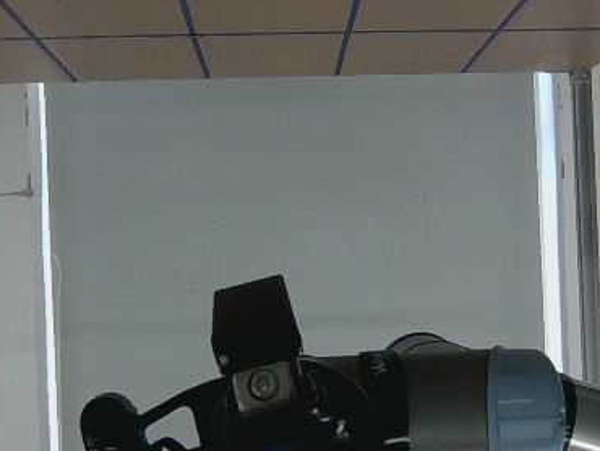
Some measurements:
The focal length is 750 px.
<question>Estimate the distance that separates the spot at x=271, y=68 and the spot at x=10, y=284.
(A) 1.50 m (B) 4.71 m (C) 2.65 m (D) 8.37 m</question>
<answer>(A)</answer>
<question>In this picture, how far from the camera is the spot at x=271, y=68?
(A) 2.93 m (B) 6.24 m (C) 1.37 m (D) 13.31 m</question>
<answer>(C)</answer>
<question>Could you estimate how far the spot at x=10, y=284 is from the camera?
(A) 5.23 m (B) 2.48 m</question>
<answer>(B)</answer>
